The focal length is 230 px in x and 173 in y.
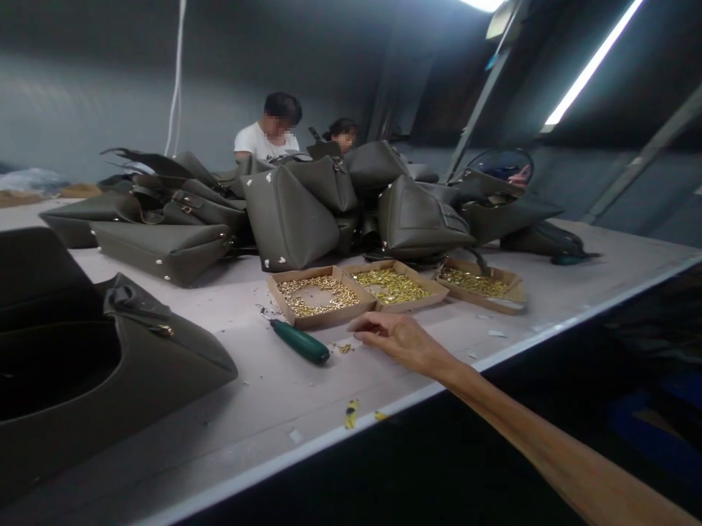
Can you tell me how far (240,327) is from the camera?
334 millimetres

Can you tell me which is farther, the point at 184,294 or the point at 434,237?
the point at 434,237

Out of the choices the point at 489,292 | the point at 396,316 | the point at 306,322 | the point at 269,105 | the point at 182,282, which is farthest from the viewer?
the point at 269,105

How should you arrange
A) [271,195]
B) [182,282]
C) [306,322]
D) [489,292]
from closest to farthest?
[306,322] → [182,282] → [271,195] → [489,292]

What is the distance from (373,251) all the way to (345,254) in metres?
0.08

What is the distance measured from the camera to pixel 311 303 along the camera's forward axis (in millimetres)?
412

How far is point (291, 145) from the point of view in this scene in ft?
4.95

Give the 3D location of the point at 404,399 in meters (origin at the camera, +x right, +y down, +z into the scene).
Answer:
(0.060, 0.210, 0.282)

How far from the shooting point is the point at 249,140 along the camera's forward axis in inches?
52.58

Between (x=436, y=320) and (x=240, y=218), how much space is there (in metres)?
0.52

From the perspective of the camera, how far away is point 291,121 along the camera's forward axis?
1.33 m

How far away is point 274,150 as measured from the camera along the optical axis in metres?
1.46

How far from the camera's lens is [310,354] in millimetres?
297

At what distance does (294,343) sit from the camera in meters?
0.31

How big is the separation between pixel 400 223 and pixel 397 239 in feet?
0.18

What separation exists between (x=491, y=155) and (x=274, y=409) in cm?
209.2

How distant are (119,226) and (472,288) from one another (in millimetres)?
757

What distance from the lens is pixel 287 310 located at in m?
0.38

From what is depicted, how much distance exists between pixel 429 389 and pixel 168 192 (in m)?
0.71

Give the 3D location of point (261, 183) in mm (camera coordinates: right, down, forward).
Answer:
(-184, -220, 454)

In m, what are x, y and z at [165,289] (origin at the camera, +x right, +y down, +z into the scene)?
(-0.343, 0.066, 0.379)

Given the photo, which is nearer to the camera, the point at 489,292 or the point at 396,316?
the point at 396,316
